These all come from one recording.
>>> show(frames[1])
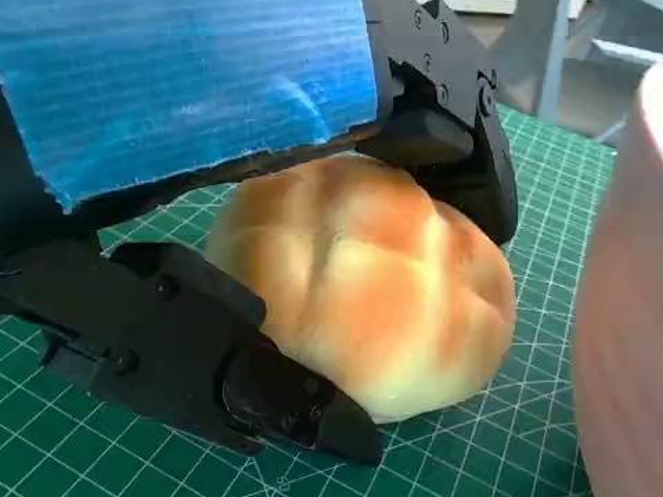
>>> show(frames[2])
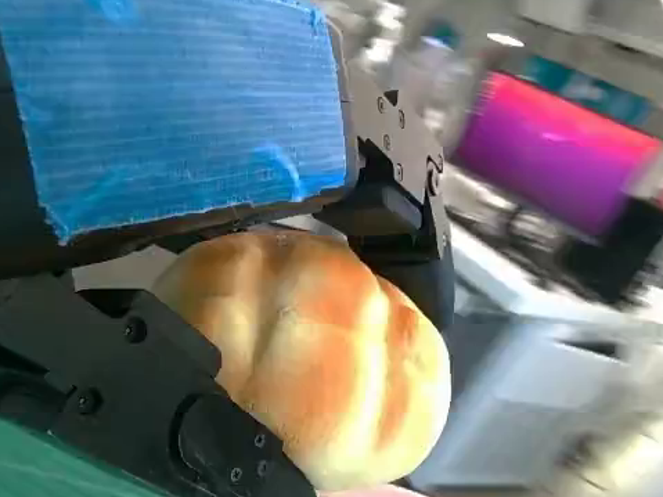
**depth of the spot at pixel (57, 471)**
About 0.289 m.

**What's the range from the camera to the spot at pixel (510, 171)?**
About 1.664 m.

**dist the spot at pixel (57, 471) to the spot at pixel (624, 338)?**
About 1.934 m.

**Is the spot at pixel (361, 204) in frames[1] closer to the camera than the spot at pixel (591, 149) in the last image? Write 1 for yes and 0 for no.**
1

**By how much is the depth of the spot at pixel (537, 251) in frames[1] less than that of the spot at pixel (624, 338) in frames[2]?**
1.604 m.

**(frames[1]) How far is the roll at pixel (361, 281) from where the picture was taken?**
About 0.115 m.

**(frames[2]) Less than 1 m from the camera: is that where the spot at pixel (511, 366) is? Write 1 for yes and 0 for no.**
0

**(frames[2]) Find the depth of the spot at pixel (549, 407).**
About 1.736 m.

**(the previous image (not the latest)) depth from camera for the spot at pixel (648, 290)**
About 0.073 m.

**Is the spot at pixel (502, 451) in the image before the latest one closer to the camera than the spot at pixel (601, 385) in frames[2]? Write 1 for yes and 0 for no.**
1

